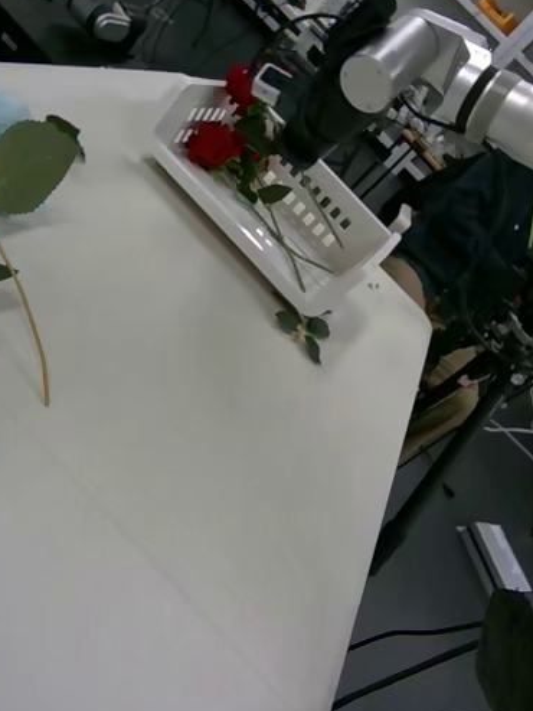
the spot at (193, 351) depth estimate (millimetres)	597
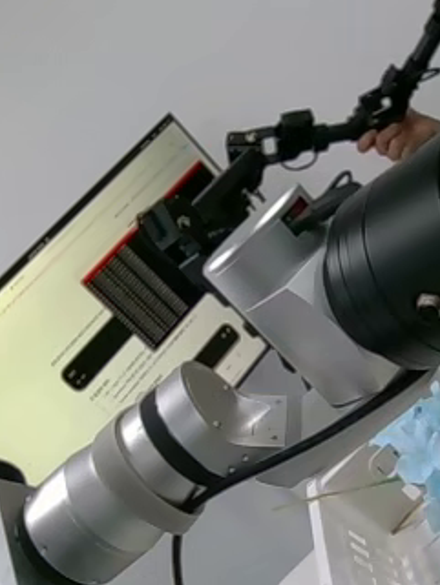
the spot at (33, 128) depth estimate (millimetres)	2229
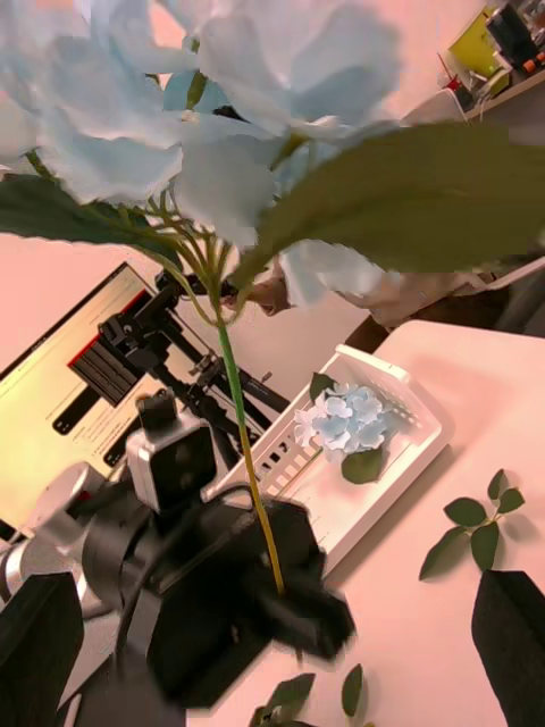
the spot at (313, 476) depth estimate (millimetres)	788
